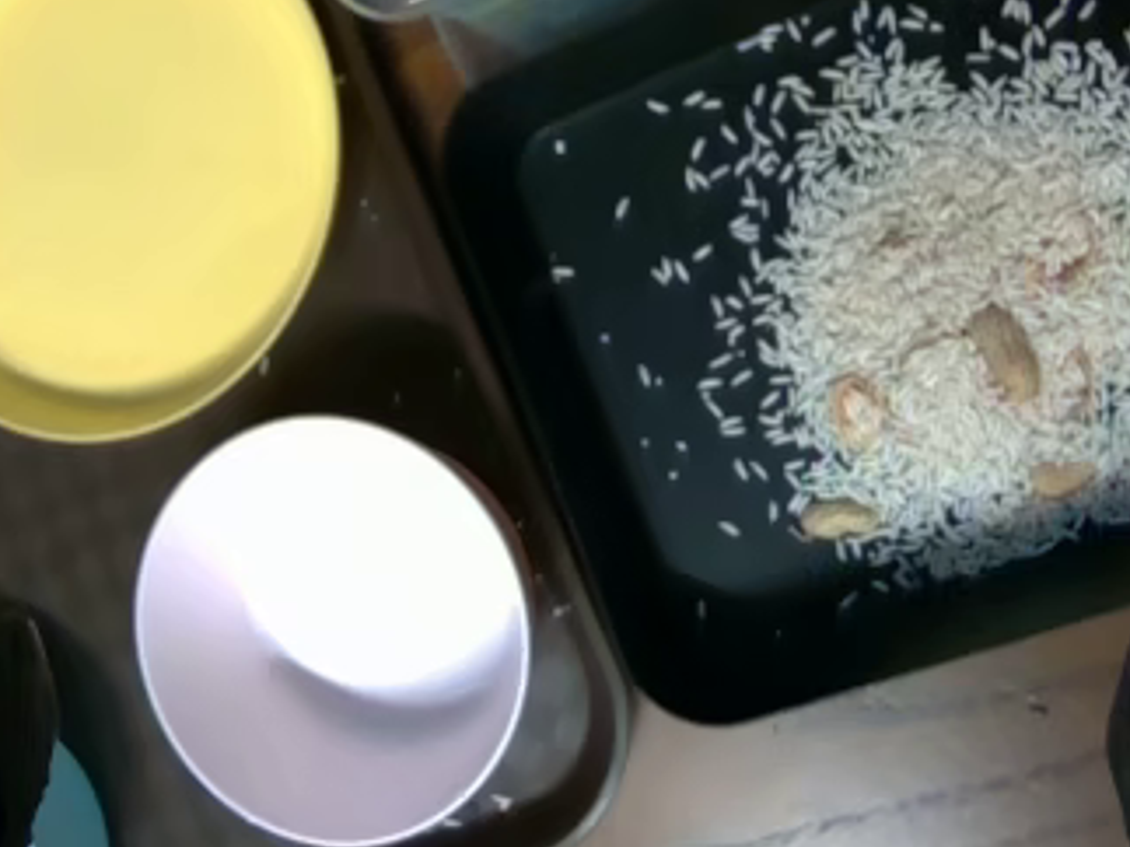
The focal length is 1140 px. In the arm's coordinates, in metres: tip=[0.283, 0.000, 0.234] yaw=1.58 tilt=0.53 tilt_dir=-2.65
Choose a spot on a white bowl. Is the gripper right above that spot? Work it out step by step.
White bowl: pixel (334, 610)
Going straight down, the gripper lands at: (790, 457)
Error right in the picture ~ -0.143 m
Error up in the picture ~ -0.054 m
Picture right, in the arm's axes = (cos(yaw), sin(yaw)) = (cos(1.58), sin(1.58)) = (-0.009, 1.000)
Picture up, in the arm's axes = (-sin(yaw), cos(yaw)) = (-1.000, -0.009)
Move = error right * picture right + error up * picture up = -0.143 * (-0.009, 1.000) + (-0.054) * (-1.000, -0.009) = (0.055, -0.143) m
Target = tip + move = (0.283, 0.000) + (0.055, -0.143) = (0.338, -0.143) m
Distance to move = sqrt(0.055**2 + (-0.143)**2) = 0.153 m
Lined up (within 0.02 m)? 0.153 >= 0.02, so no
